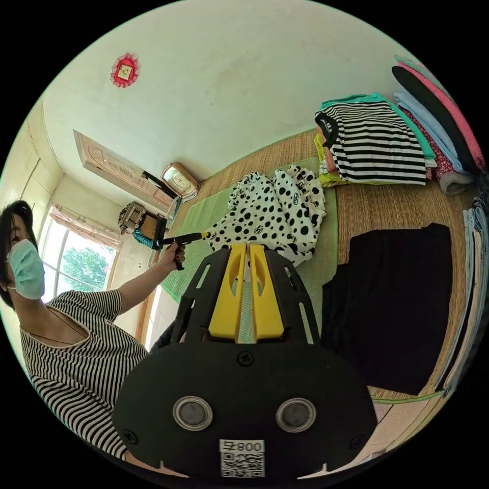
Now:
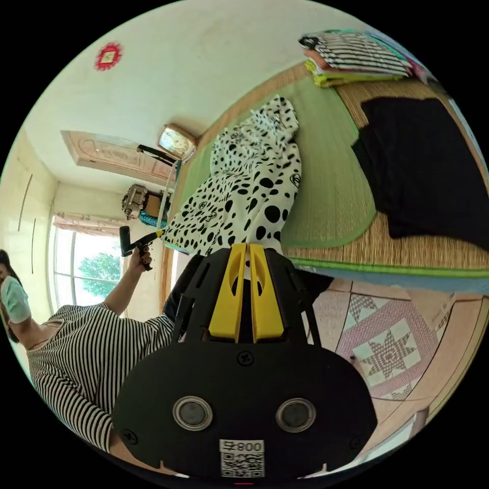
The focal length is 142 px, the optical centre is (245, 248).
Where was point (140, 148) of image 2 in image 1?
[145, 175]
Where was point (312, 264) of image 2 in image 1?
hidden
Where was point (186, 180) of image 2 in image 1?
[183, 223]
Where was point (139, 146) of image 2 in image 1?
[144, 172]
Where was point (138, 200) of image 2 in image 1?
[135, 219]
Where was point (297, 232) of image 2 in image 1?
hidden
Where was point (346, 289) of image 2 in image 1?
hidden
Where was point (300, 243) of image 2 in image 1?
hidden
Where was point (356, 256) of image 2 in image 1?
hidden
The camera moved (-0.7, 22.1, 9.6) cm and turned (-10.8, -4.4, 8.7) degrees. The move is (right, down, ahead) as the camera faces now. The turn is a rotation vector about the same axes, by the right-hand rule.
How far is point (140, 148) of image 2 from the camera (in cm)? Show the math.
Same point in image 1: (145, 175)
Lens distortion: too large to triangulate
Depth by eye ≈ 110.8 cm
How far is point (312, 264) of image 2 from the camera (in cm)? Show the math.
Same point in image 1: hidden, so can't triangulate
Depth by eye ≈ 28.5 cm
